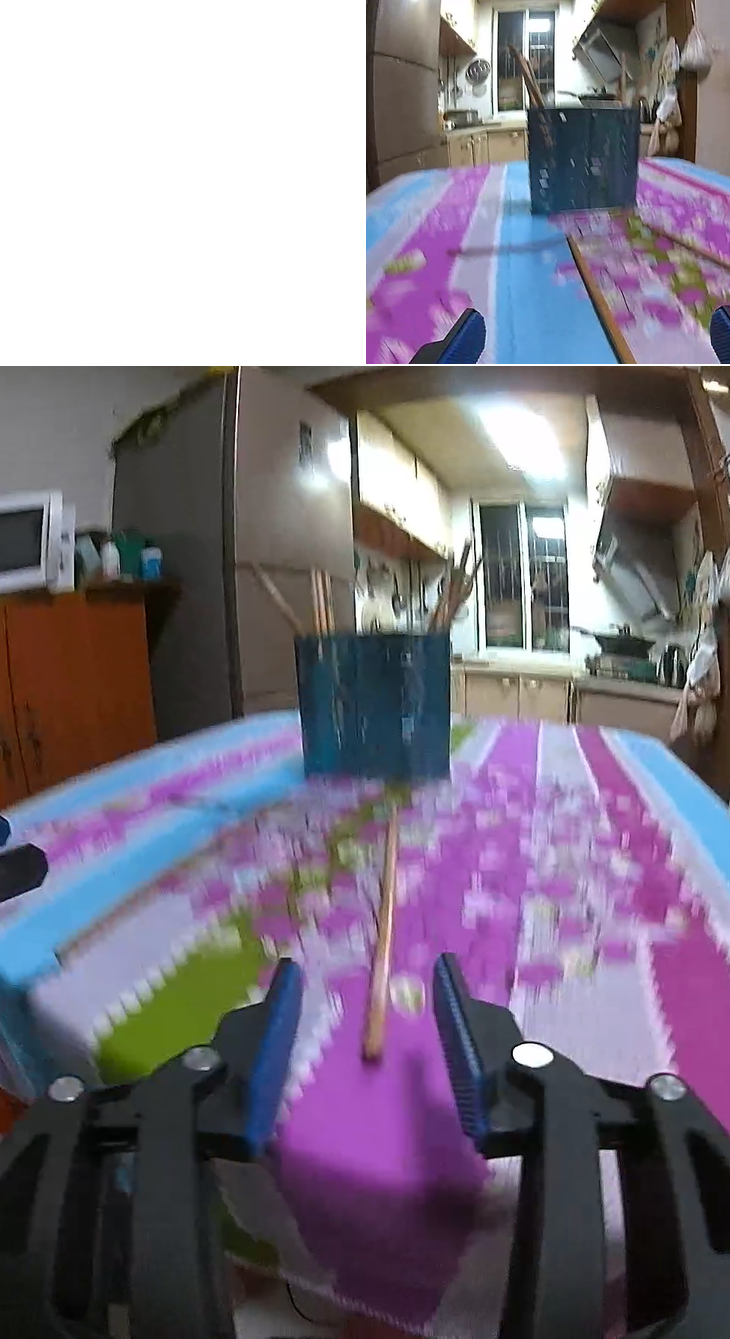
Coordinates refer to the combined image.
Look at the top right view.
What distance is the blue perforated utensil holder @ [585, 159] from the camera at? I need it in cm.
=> Approximately 38cm.
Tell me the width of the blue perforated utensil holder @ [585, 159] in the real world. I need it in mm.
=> Approximately 141mm.
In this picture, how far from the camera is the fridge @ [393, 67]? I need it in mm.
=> Approximately 789mm.
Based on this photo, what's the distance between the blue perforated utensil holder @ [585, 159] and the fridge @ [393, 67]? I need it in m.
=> Approximately 0.88m.
